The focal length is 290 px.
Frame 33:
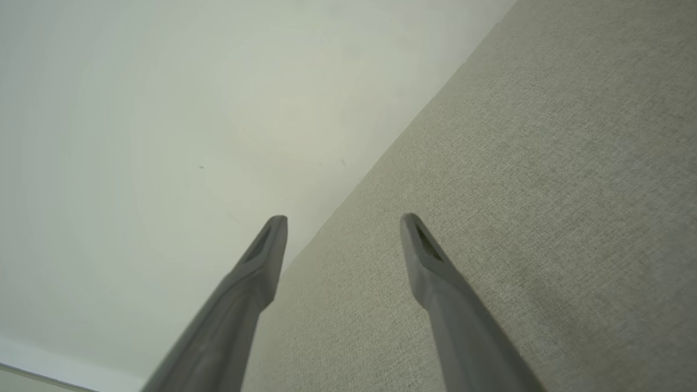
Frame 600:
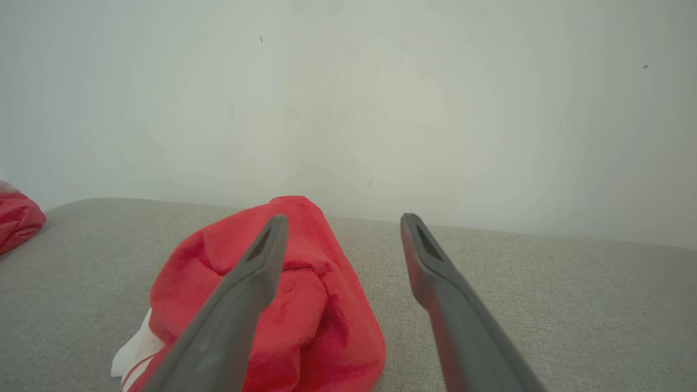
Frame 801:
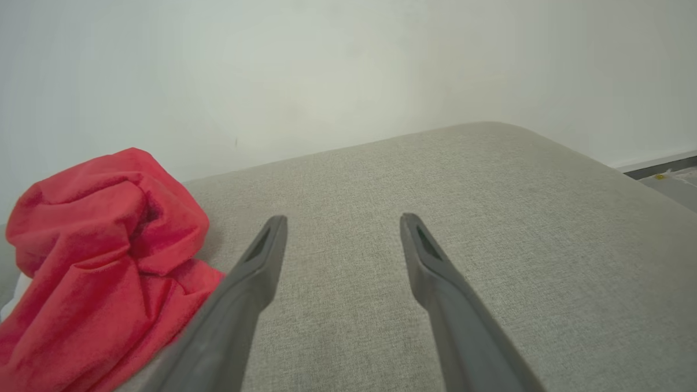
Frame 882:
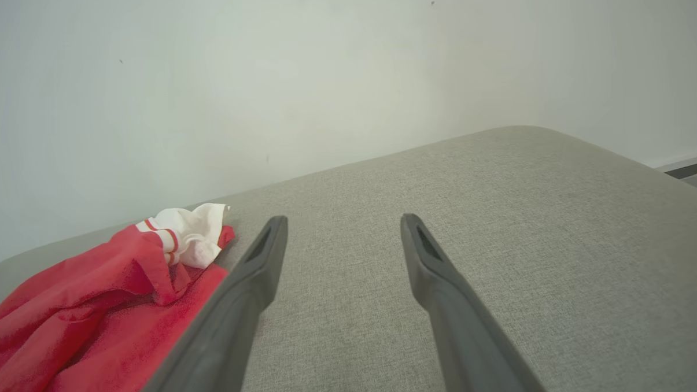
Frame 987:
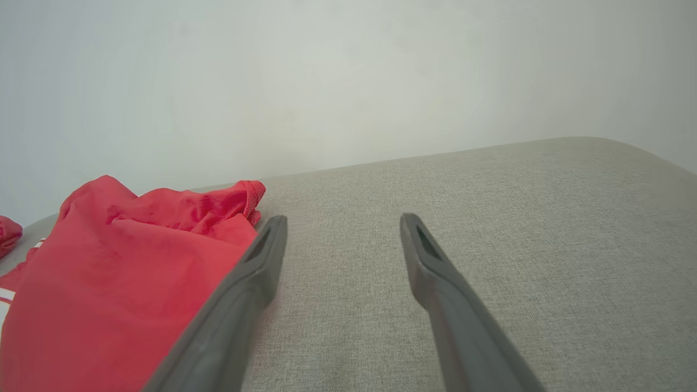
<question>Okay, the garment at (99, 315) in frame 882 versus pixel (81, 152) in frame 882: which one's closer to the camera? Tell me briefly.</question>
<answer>Going with the garment at (99, 315) in frame 882.</answer>
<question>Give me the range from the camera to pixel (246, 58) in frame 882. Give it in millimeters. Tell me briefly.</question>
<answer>About 542 millimetres from the camera.</answer>
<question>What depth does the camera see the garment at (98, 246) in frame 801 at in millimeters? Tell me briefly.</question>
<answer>189 millimetres.</answer>
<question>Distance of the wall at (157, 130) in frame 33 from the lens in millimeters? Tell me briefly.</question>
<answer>About 598 millimetres.</answer>
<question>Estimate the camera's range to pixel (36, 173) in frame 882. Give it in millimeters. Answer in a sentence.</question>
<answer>I'd estimate 603 millimetres.</answer>
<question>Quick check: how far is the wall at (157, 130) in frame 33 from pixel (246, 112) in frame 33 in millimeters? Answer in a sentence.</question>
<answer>I get 194 millimetres.</answer>
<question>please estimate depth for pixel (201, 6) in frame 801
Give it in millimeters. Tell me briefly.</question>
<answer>Roughly 492 millimetres.</answer>
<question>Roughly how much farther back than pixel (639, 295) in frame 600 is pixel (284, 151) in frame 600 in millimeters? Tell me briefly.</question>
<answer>317 millimetres more distance.</answer>
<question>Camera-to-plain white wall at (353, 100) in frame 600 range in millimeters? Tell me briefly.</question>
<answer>Close to 494 millimetres.</answer>
